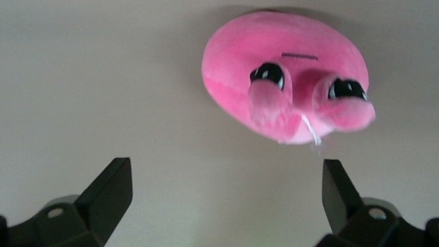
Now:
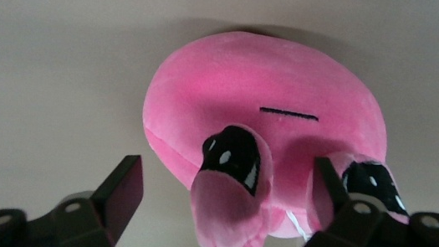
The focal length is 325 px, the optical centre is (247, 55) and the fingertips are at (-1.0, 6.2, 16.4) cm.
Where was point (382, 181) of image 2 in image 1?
[355, 87]
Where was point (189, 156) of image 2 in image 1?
[239, 88]
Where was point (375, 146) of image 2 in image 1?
[356, 77]
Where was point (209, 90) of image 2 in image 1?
[249, 46]
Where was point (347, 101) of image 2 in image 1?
[336, 49]
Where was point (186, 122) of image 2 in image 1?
[235, 68]
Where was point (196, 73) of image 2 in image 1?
[239, 37]
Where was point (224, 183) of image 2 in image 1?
[266, 86]
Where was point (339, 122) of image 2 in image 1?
[331, 60]
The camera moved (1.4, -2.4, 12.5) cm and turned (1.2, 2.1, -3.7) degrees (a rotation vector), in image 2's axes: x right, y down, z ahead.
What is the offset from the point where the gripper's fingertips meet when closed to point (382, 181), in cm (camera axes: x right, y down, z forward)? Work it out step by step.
Match in image 1: (355, 87)
Lens distortion: small
Without the rotation = (355, 87) rotated by (-1.2, -2.1, 3.7) degrees = (340, 100)
Shift in y = 100 − 181 = -81 px
Pixels from centre = 100 − 55 = 45 px
Depth = (focal length × move down − pixels from centre × move ahead) ÷ shift = (325 × (-2.4) − 45 × 12.5) ÷ (-81) = (-780 − 562.5) ÷ (-81) = -1342.5 ÷ (-81) = 16.6 cm
Right of the camera = (x − centre x) × depth ÷ focal length = (382 − 247) × 16.6 ÷ 325 = 6.9 cm
Down from the camera = (y − centre y) × depth ÷ focal length = (181 − 55) × 16.6 ÷ 325 = 6.4 cm
From the fingertips = (right, down, depth) − fingertips = (6.9, 6.4, 16.6) − (-1.0, 6.2, 16.4) = (7.9, 0.2, 0.2) cm
Between the fingers? no
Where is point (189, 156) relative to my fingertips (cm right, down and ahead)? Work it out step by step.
Match in image 1: (239, 88)
Lens distortion: small
Without the rotation = (239, 88) rotated by (-1.2, -2.1, 3.7) degrees = (225, 94)
Shift in y = 94 − 156 = -62 px
Pixels from centre = 94 − 55 = 39 px
Depth = (focal length × move down − pixels from centre × move ahead) ÷ shift = (325 × (-2.4) − 39 × 12.5) ÷ (-62) = (-780 − 487.5) ÷ (-62) = -1267.5 ÷ (-62) = 20.4 cm
Right of the camera = (x − centre x) × depth ÷ focal length = (189 − 247) × 20.4 ÷ 325 = -3.6 cm
Down from the camera = (y − centre y) × depth ÷ focal length = (156 − 55) × 20.4 ÷ 325 = 6.3 cm
From the fingertips = (right, down, depth) − fingertips = (-3.6, 6.3, 20.4) − (-1.0, 6.2, 16.4) = (-2.6, 0.1, 4.0) cm
Between the fingers? no
